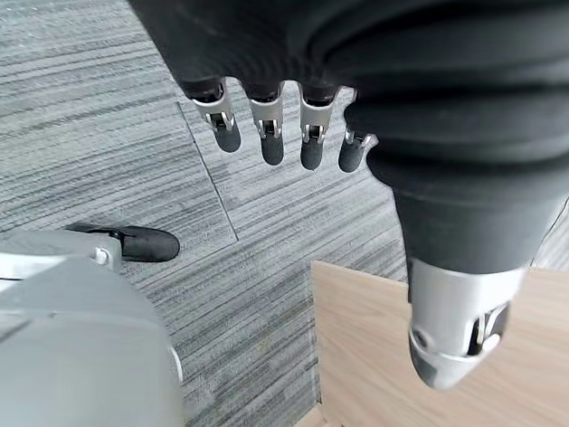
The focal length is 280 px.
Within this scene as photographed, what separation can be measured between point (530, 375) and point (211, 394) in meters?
0.575

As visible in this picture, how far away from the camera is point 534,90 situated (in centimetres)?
4.3

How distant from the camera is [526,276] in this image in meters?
0.353

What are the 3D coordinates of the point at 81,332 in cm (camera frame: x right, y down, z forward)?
(-10.9, 6.4, 15.2)

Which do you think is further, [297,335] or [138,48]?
[297,335]

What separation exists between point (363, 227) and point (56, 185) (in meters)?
0.690

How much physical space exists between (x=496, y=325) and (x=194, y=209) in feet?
1.899

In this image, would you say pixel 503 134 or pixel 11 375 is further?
pixel 11 375

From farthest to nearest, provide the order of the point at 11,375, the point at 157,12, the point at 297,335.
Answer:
the point at 297,335, the point at 11,375, the point at 157,12

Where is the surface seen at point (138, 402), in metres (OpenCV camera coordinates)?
(-0.068, 0.089, 0.131)

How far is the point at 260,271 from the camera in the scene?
2.169 ft

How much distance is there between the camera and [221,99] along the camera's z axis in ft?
0.443

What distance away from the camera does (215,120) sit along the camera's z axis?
0.150 metres

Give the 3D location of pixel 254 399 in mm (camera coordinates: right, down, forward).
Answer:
(-71, 443, 655)

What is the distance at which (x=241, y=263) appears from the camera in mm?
638

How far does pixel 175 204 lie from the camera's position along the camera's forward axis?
1.895ft

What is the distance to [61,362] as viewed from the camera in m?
0.130

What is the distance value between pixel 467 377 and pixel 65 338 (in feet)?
1.480

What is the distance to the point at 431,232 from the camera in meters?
0.061

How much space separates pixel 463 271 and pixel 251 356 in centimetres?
68.3

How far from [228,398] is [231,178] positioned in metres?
0.496

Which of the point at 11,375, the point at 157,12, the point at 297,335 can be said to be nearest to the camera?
the point at 157,12

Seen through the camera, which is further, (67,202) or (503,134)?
(67,202)
